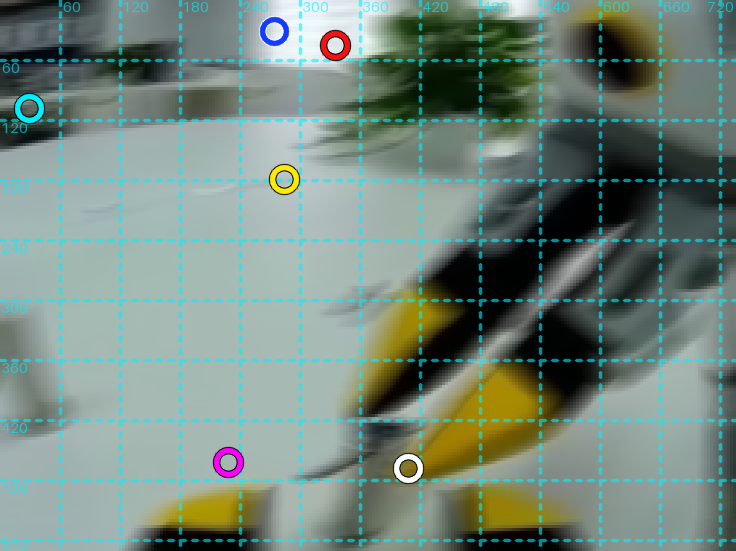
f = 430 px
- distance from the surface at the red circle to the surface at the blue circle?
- 0.86 m
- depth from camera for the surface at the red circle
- 3.18 m
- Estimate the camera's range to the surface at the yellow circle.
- 0.58 m
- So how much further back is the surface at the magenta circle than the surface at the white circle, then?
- 0.06 m
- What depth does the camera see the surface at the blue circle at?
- 3.58 m
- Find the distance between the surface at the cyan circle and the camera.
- 3.02 m
